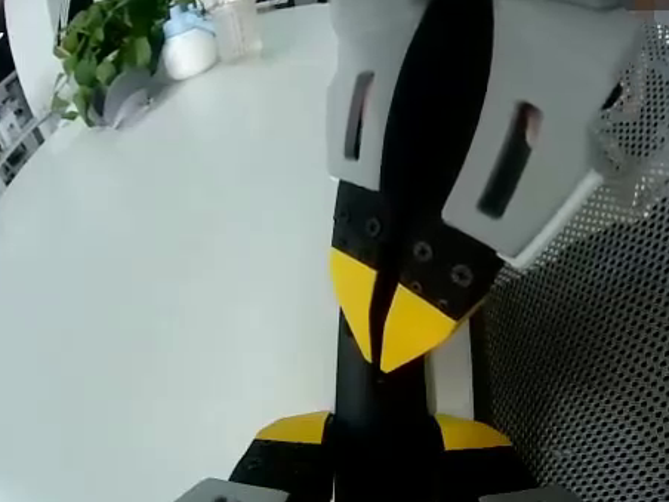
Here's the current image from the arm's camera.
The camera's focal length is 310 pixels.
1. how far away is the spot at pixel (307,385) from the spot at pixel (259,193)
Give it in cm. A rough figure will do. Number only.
16
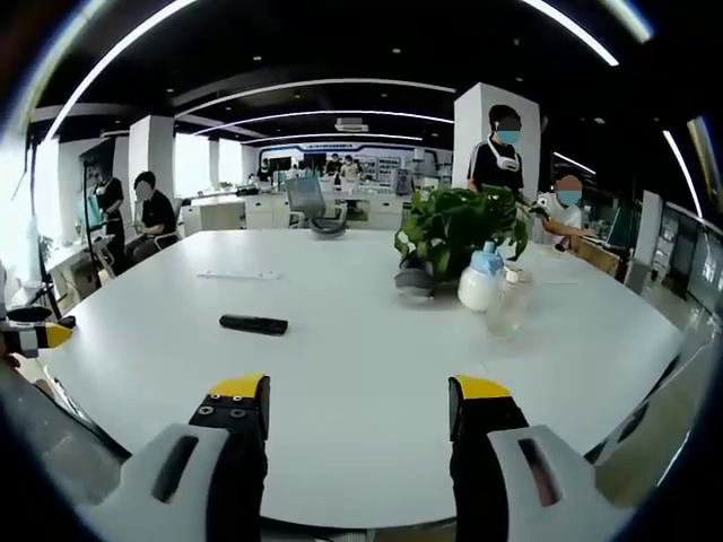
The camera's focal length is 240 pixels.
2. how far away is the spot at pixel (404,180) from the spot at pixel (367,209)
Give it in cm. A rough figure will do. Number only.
92
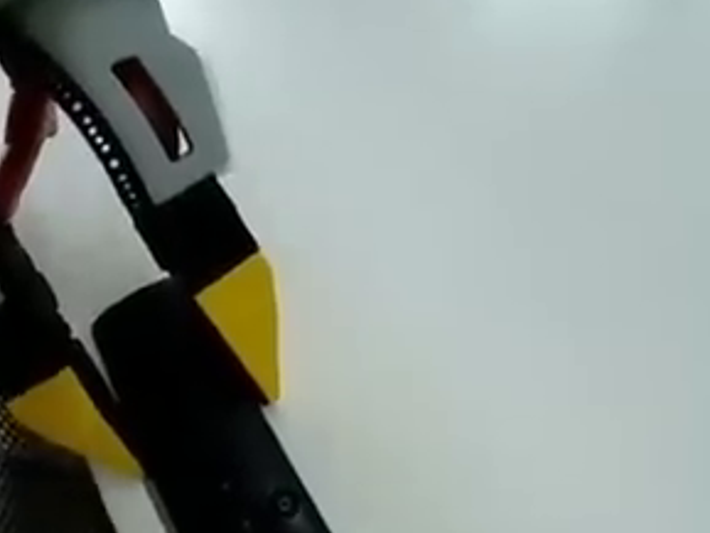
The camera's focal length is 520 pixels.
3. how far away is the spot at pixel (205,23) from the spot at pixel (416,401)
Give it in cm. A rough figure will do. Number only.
27
